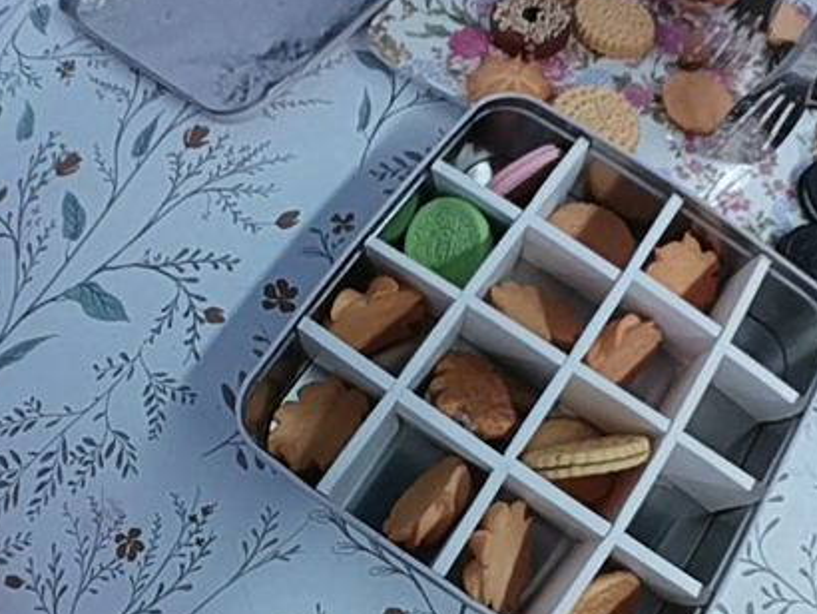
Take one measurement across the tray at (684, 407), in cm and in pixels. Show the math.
Physical size ≈ 18.3 cm
Edge pixels: (354, 246), (751, 516)
Size in the image = √((751 − 354)² + (516 − 246)²) = 480 px
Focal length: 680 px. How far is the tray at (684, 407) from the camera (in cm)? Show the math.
Distance = focal length × physical size / size in the image = 680 × 18.3 / 480 = 25.9 cm
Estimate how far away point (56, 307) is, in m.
0.284
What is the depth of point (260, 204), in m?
0.307
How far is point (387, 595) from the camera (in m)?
0.264
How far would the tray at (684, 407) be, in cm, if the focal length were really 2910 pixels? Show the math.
Distance = focal length × physical size / size in the image = 2910 × 18.3 / 480 = 110.9 cm
